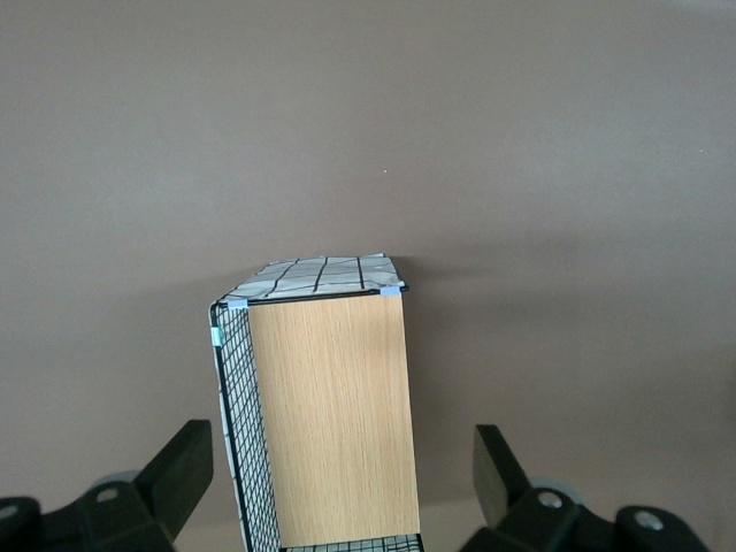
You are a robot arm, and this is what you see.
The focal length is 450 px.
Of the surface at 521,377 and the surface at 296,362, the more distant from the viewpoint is the surface at 521,377.
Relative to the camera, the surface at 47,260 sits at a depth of 22 in.
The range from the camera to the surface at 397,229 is 23 in.
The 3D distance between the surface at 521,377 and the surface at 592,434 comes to 5 in.
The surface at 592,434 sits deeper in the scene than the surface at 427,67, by 3 in.
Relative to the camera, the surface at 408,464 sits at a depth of 17 in.
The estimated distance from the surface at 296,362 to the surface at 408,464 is 6 in.
